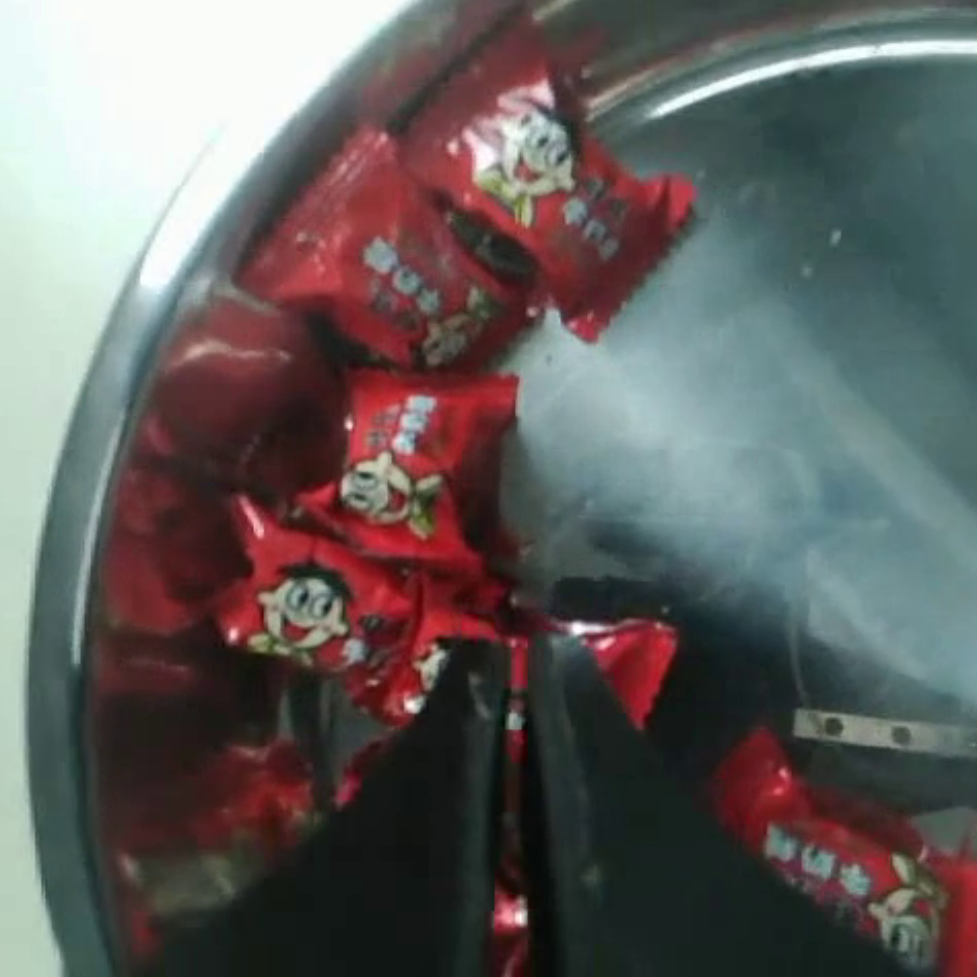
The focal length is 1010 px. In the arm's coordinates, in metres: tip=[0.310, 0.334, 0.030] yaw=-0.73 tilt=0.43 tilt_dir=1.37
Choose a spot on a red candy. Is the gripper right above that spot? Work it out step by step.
Red candy: pixel (365, 250)
Spot straight below the gripper: (569, 649)
Offset right in the picture ~ -0.026 m
Offset up in the picture ~ 0.057 m
Picture right, in the arm's axes = (cos(yaw), sin(yaw)) = (cos(-0.73), sin(-0.73)) = (0.745, -0.667)
Picture up, in the arm's axes = (-sin(yaw), cos(yaw)) = (0.667, 0.745)
Move = offset right * picture right + offset up * picture up = -0.026 * (0.745, -0.667) + 0.057 * (0.667, 0.745) = (0.019, 0.060) m
New position = tip + move = (0.310, 0.334) + (0.019, 0.060) = (0.329, 0.394) m
Distance to move = sqrt(0.019**2 + 0.060**2) = 0.063 m
Lined up (within 0.02 m)? 0.063 >= 0.02, so no
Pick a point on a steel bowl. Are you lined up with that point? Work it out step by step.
Steel bowl: pixel (879, 415)
Spot straight below the gripper: (569, 649)
Offset right in the picture ~ 0.045 m
Offset up in the picture ~ 0.037 m
Picture right, in the arm's axes = (cos(yaw), sin(yaw)) = (cos(-0.73), sin(-0.73)) = (0.745, -0.667)
Picture up, in the arm's axes = (-sin(yaw), cos(yaw)) = (0.667, 0.745)
Move = offset right * picture right + offset up * picture up = 0.045 * (0.745, -0.667) + 0.037 * (0.667, 0.745) = (0.058, -0.002) m
New position = tip + move = (0.310, 0.334) + (0.058, -0.002) = (0.368, 0.332) m
Distance to move = sqrt(0.058**2 + (-0.002)**2) = 0.058 m
Lined up (within 0.02 m)? 0.058 >= 0.02, so no
